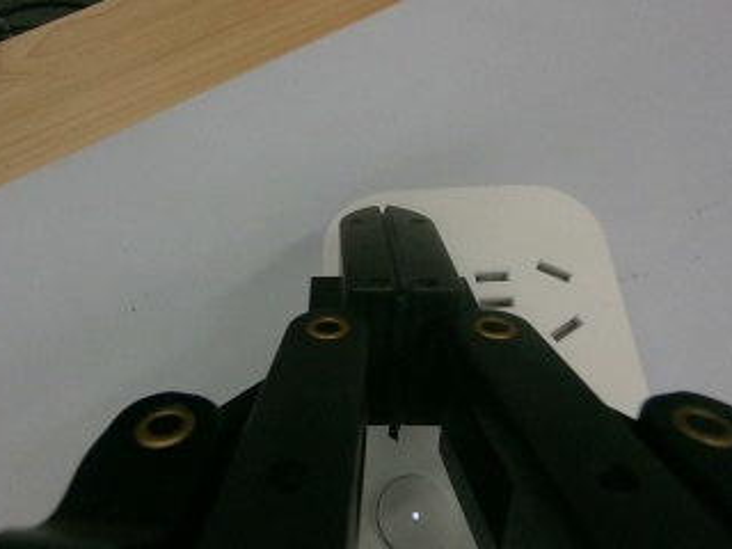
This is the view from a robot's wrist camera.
Query: Does the surface at (264, 113) fall at a range of less than 0.3 metres from the camera? True or false?
Result: True.
Query: Does the round button at (412, 515) fall at a range of less than 0.03 metres from the camera? True or false?
Result: False.
Query: Does the surface at (305, 261) fall at a range of less than 0.28 metres from the camera? True or false?
Result: True.
Query: Does the surface at (273, 431) fall at a range of less than 0.073 metres from the camera? True or false?
Result: True.
Query: Does the surface at (723, 376) fall at a range of less than 0.07 metres from the camera? True or false?
Result: False.
Query: Does the surface at (550, 234) fall at a range of less than 0.097 metres from the camera? True or false?
Result: False.
